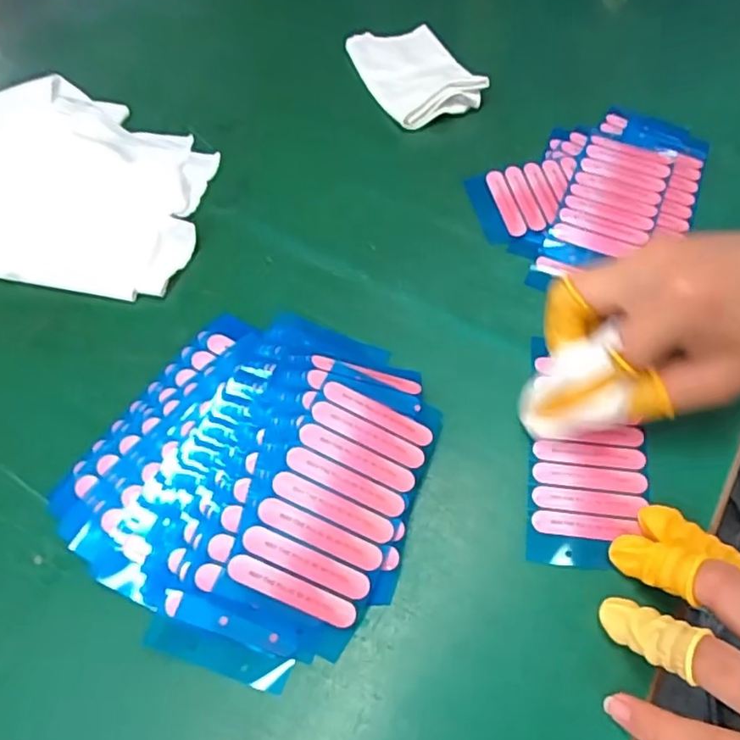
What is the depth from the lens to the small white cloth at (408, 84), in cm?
41.5
